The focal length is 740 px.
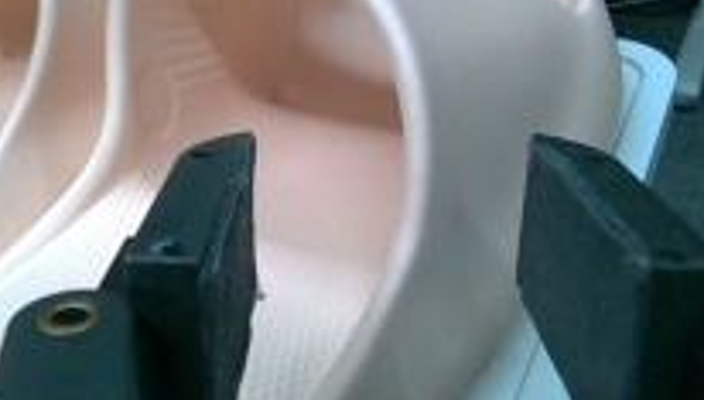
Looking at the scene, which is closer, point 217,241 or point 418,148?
point 217,241

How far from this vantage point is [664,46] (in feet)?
5.904

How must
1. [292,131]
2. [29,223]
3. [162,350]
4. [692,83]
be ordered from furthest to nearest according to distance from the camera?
[692,83] → [292,131] → [29,223] → [162,350]

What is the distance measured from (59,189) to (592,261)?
13.8 centimetres

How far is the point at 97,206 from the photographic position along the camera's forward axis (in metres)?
0.164

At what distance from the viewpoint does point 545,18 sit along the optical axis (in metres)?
0.176

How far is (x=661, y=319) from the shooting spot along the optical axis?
72 mm

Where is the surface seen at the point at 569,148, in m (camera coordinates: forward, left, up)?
(0.095, -0.027, 0.007)

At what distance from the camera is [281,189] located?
0.177 m

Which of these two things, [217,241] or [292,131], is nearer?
[217,241]

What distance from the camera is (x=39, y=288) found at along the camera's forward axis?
150mm

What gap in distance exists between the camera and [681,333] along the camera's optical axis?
73 mm

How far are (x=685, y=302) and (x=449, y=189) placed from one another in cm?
6.5

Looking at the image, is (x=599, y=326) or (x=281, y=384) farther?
(x=281, y=384)

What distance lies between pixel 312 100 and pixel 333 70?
0.014 metres

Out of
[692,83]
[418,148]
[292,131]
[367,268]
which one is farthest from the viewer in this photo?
[692,83]

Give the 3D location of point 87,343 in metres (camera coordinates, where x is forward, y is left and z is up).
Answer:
(0.063, 0.023, -0.012)

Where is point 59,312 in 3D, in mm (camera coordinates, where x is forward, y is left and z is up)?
(67, 27, -10)

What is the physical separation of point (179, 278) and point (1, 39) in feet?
0.671

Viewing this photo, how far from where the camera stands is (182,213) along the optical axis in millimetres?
79

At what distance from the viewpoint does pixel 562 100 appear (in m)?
0.173
